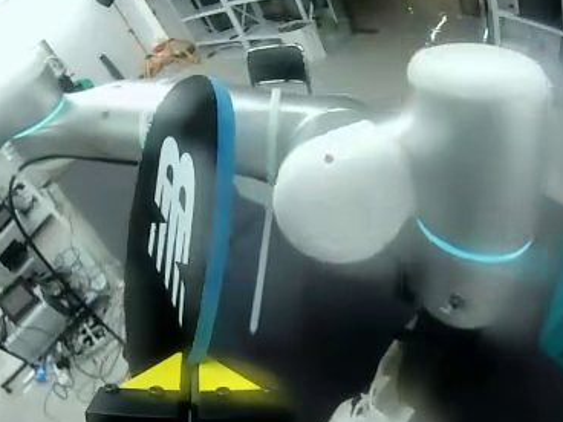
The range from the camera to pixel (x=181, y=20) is 436.8 cm.
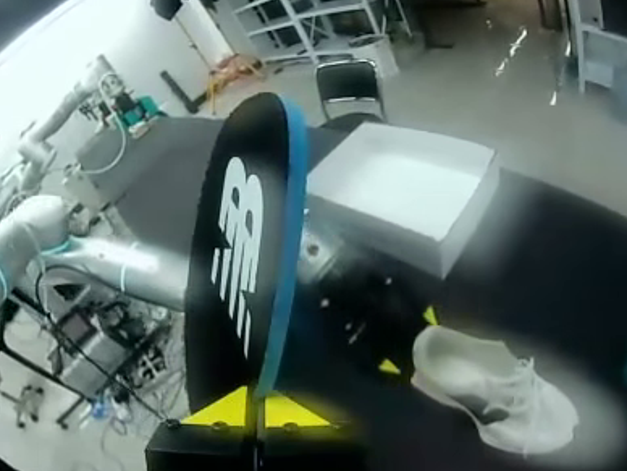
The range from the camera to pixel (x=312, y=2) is 371.8 cm.
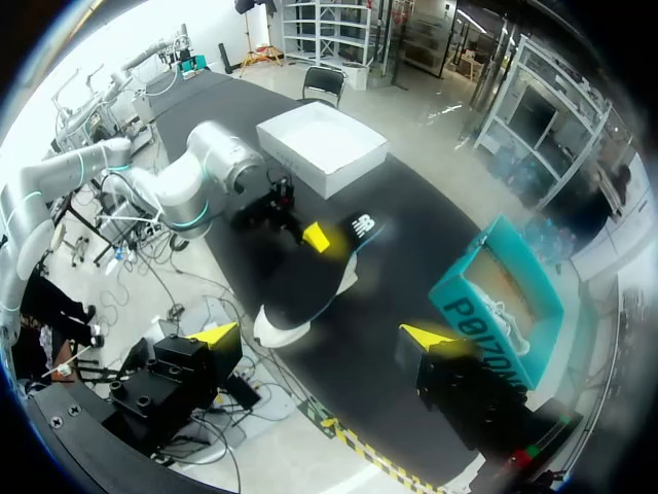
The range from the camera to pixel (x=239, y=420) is 81.3 cm.
